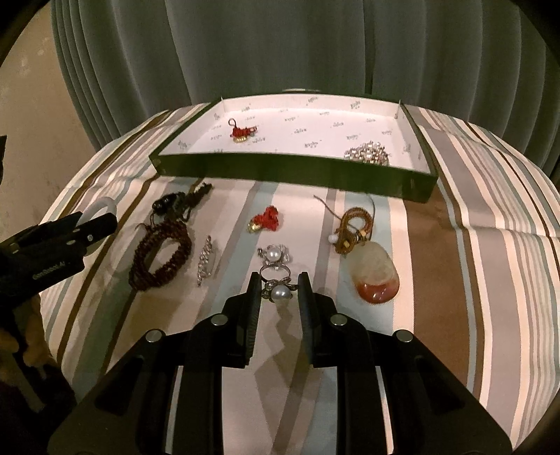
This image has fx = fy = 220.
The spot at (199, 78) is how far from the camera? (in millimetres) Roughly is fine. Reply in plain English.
About 630 mm from the camera.
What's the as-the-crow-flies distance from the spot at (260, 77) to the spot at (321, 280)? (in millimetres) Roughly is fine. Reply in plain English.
Somewhere around 720 mm.
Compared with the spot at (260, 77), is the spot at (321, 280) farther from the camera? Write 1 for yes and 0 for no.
0
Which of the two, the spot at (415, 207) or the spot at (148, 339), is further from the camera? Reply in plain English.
My answer is the spot at (415, 207).
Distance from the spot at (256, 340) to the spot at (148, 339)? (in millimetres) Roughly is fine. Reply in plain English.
approx 78 mm
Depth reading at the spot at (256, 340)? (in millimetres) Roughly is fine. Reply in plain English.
Depth: 123 mm.
